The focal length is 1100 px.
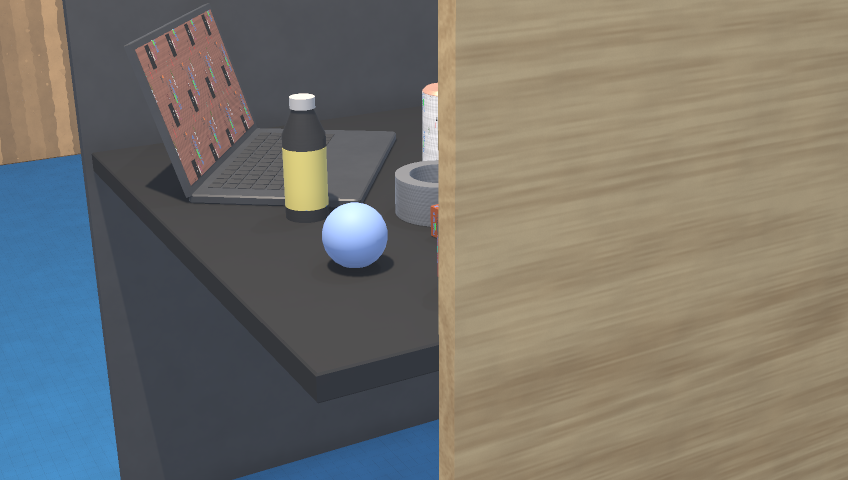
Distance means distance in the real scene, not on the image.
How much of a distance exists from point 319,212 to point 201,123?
0.258 m

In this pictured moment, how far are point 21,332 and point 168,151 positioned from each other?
1.270m

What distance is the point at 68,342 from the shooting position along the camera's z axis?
238.8 centimetres

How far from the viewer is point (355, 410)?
6.456 feet

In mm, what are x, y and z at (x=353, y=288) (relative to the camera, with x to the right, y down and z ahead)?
(-71, 49, 1118)

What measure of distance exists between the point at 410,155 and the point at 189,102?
1.045 ft

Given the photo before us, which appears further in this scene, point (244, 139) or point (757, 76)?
point (244, 139)

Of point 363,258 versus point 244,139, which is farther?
point 244,139

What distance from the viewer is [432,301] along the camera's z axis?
108.6 cm

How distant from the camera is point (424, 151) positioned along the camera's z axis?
1438mm

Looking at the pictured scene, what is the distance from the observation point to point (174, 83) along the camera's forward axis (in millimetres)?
1404

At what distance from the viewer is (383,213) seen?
133.2 centimetres

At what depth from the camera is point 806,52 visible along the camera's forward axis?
2.505 ft

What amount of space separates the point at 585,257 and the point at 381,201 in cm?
67.5

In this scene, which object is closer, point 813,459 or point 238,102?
point 813,459

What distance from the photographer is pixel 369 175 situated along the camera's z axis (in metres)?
1.435

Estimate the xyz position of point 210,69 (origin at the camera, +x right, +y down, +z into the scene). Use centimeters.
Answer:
(-29.8, -23.8, 153.8)
